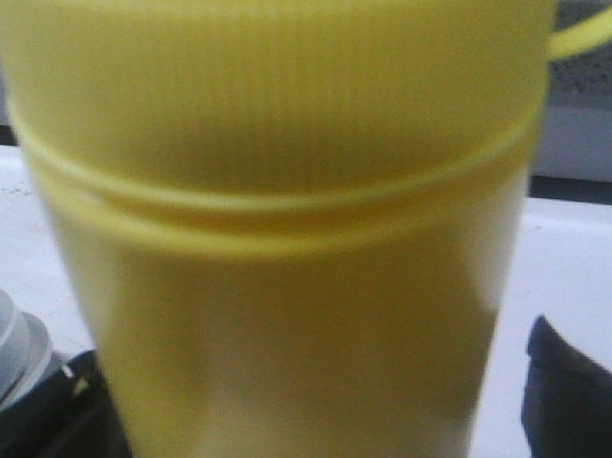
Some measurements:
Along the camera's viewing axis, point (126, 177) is 80 millimeters out.
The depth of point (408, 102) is 79 millimeters.
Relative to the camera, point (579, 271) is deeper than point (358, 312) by 171 millimeters.
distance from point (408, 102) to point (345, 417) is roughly 47 millimeters
